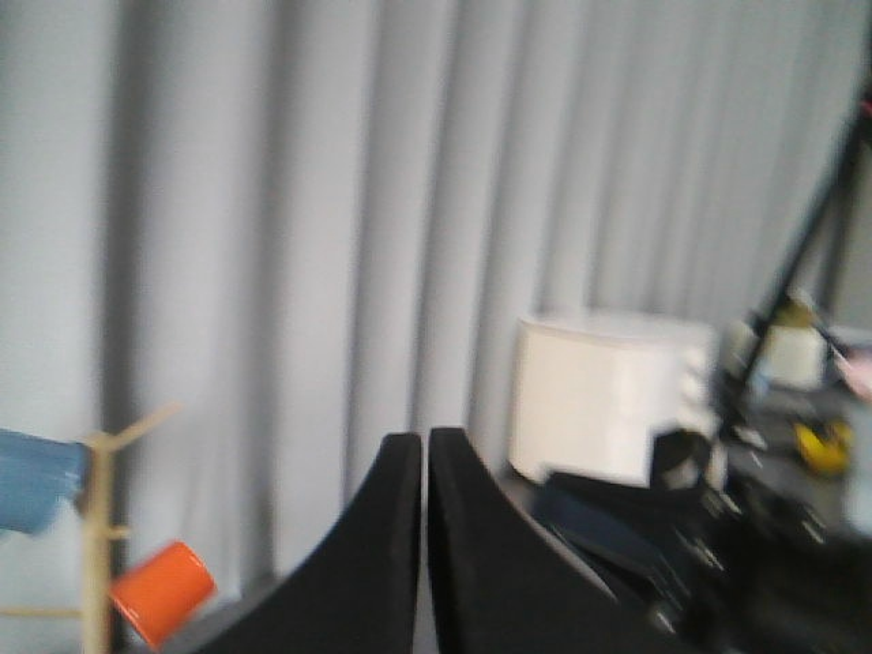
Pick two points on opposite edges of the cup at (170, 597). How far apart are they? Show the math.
Actual size ≈ 5.8 cm
Edge pixels: (142, 563), (187, 618)
Size in pixels = sqrt((187 - 142)^2 + (618 - 563)^2) = 71 px
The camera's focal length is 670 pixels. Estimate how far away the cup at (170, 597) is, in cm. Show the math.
Depth = focal length * actual size / size in pixels = 670 * 5.8 / 71 = 54.7 cm
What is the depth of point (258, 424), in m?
0.744
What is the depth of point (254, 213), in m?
0.701
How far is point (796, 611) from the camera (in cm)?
22.1
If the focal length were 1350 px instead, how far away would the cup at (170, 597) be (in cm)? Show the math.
Depth = focal length * actual size / size in pixels = 1350 * 5.8 / 71 = 110.3 cm
